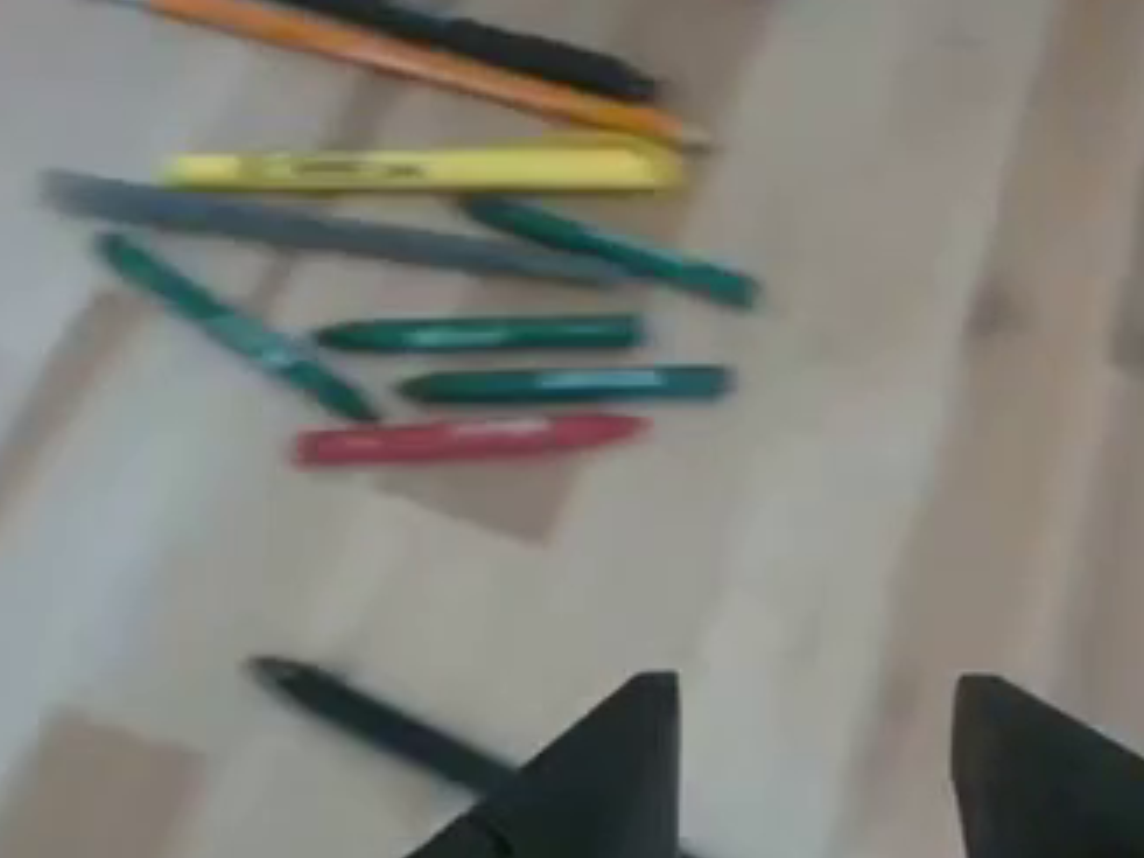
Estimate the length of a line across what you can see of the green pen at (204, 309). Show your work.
Actual span ≈ 8.8 cm
Opposite edges: (98, 245), (379, 415)
Span in pixels = sqrt((379 - 98)^2 + (415 - 245)^2) = 328 px
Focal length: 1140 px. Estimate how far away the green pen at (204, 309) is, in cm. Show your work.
Depth = focal length * actual span / span in pixels = 1140 * 8.8 / 328 = 30.6 cm
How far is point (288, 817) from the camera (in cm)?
25.2
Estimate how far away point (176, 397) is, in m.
0.284
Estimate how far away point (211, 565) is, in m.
0.270
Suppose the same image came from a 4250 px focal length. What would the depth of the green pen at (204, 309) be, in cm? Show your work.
Depth = focal length * actual span / span in pixels = 4250 * 8.8 / 328 = 114.0 cm
